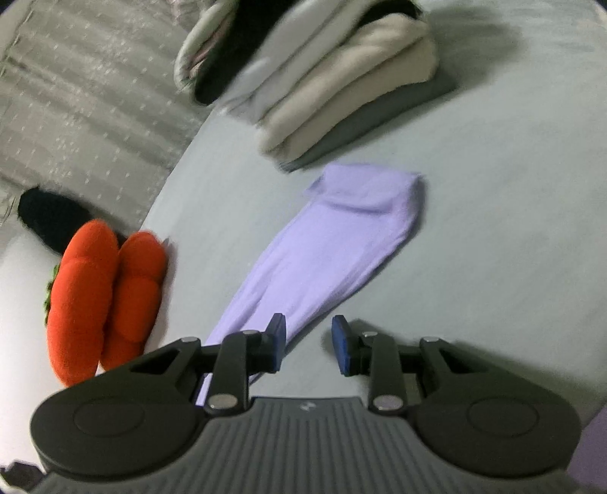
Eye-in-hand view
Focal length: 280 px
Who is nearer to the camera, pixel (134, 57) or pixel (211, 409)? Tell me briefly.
Pretty sure it's pixel (211, 409).
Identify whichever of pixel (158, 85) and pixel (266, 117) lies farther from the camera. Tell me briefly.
pixel (158, 85)
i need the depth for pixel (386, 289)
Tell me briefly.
The depth is 16.2 centimetres.
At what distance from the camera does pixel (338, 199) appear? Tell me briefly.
It's roughly 21.4 centimetres from the lens.
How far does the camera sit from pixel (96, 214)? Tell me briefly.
It's 212.1 centimetres away.
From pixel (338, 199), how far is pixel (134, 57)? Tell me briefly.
Roughly 238.7 centimetres.
